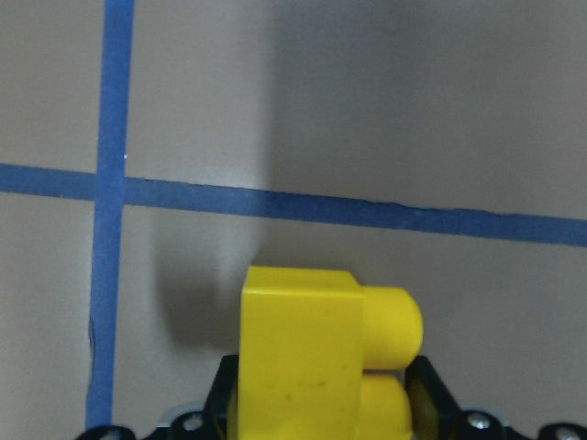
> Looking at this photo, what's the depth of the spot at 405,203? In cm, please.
15.9 cm
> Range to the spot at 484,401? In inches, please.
6.6 in
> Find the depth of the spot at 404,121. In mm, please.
156 mm
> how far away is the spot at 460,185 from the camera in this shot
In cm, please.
15.9 cm
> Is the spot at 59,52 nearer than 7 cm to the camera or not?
no
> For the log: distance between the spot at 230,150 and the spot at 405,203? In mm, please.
68 mm
